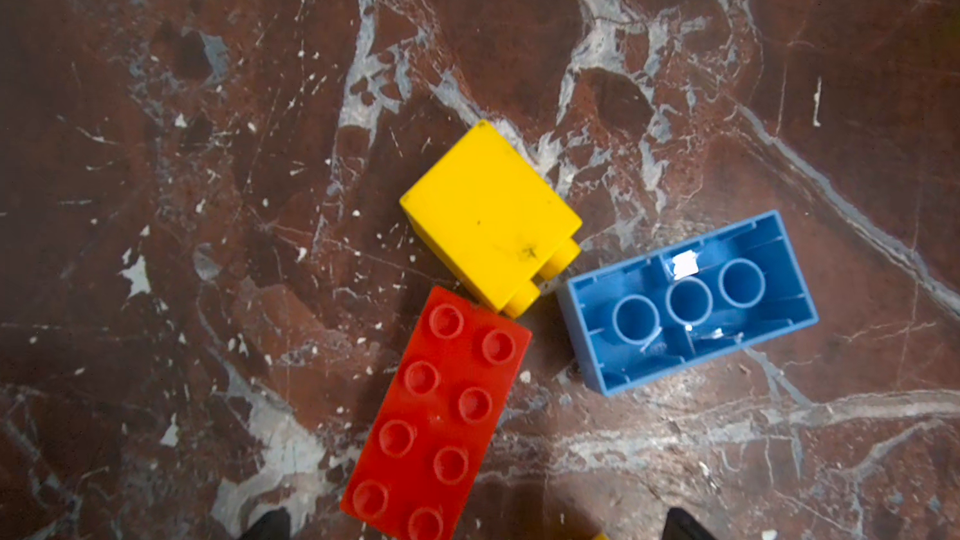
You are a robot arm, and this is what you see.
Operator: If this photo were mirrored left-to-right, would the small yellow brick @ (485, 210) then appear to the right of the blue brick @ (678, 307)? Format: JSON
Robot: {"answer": "yes"}
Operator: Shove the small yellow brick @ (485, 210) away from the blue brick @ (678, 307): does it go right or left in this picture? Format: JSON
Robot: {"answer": "left"}
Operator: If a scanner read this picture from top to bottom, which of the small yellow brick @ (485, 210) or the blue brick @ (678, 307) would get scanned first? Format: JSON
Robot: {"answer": "the small yellow brick"}
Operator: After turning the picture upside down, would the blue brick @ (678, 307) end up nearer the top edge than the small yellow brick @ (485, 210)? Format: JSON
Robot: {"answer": "yes"}
